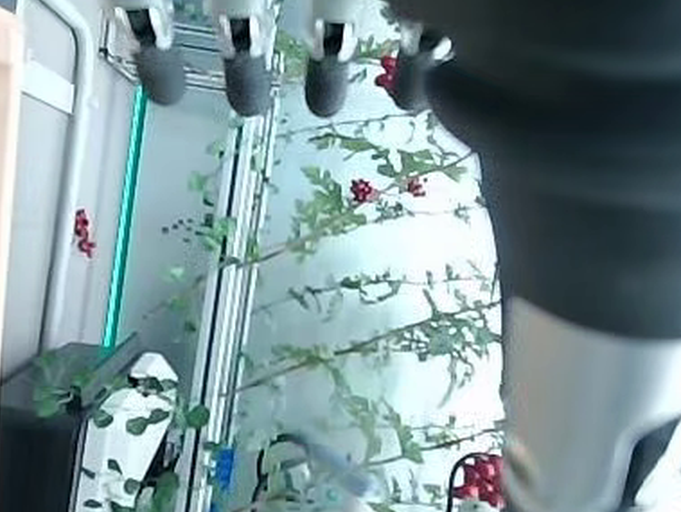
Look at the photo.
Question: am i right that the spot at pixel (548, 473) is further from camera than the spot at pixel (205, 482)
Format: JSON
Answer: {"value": false}

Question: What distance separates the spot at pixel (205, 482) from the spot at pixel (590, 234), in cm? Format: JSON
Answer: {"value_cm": 84.0}

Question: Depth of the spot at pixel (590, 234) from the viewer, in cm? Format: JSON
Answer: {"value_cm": 6.8}

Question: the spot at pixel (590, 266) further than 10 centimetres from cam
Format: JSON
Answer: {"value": false}

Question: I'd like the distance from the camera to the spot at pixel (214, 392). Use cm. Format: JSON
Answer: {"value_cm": 81.1}

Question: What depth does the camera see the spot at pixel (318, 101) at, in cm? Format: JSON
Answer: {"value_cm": 18.5}

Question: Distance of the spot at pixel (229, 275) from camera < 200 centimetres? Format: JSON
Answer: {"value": true}

